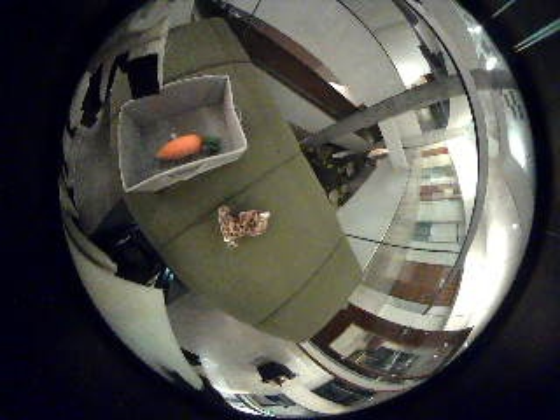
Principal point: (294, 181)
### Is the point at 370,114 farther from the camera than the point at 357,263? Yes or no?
Yes.

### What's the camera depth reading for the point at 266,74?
3.39 m.

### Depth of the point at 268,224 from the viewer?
0.51 m.

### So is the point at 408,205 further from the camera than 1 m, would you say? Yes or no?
Yes.

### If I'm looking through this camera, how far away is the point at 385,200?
3.08 m.

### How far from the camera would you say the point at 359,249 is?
2.10 m.

